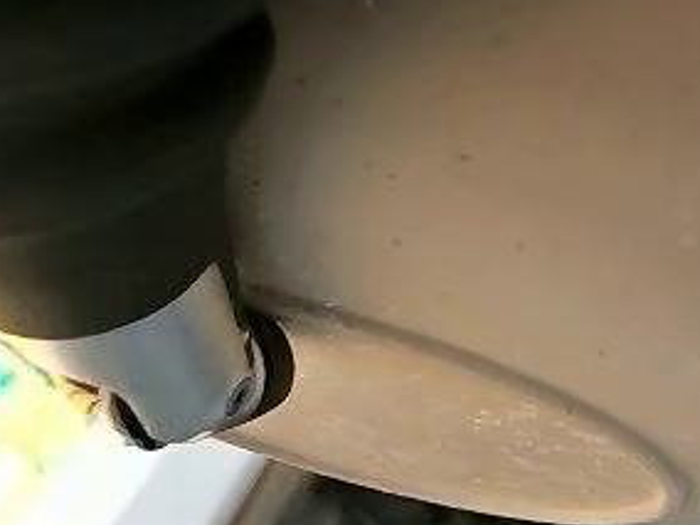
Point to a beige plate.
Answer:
(619,260)

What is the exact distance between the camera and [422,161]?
9.8 centimetres

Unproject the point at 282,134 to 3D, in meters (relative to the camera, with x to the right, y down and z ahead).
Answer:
(-0.008, -0.015, 0.095)

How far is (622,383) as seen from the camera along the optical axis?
108 millimetres

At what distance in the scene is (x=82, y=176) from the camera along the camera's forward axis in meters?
0.07

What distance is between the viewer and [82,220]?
0.07 m

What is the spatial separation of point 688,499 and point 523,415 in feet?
0.15

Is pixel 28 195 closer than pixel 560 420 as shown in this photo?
Yes

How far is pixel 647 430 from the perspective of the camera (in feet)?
0.38

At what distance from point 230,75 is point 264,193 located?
24 millimetres

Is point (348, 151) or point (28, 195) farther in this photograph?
point (348, 151)

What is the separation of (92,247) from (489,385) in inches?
2.51

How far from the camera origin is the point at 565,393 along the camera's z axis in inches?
4.27

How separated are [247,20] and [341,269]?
0.04 meters

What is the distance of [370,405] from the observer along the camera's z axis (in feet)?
0.50

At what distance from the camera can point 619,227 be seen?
0.10 metres

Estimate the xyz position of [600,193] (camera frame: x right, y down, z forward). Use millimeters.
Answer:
(32, -9, 99)
